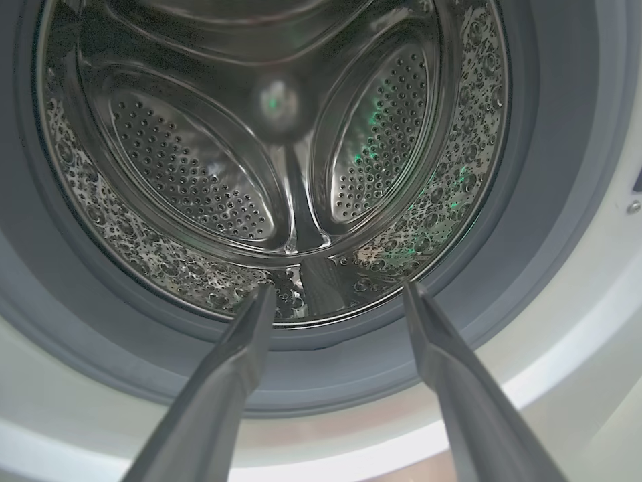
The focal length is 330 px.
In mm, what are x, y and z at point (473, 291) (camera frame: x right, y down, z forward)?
(101, 34, 214)

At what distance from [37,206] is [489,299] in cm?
25.0

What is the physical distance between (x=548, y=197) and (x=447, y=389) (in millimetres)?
157

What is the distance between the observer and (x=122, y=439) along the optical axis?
209 mm

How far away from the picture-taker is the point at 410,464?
25.5 centimetres

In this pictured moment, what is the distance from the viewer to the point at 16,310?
0.489 feet

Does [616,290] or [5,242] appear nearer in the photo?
[5,242]

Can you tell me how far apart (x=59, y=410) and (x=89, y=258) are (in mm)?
88

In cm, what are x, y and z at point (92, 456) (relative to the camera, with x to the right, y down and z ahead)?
(-14.2, 13.5, 20.6)

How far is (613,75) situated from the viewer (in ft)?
0.439

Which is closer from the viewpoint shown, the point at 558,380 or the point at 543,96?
the point at 543,96

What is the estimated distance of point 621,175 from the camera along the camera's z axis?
168 millimetres

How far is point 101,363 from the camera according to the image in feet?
0.574

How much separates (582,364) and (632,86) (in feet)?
0.620

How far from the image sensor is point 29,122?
15.0 cm

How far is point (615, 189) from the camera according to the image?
172 mm
